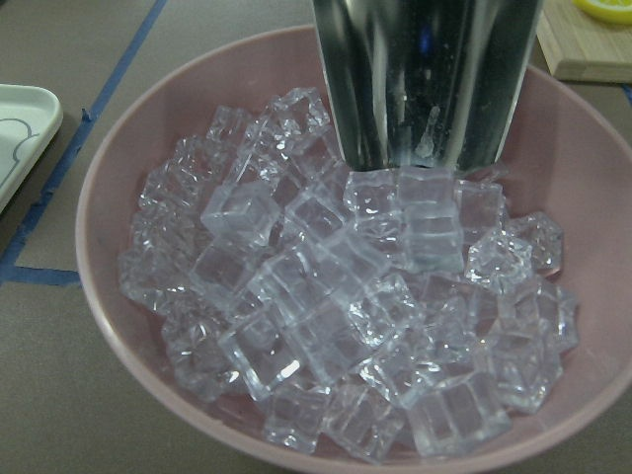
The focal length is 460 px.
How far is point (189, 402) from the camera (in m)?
0.120
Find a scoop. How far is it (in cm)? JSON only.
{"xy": [425, 74], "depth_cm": 18.4}
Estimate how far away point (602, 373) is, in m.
0.138
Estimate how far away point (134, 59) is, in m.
0.373
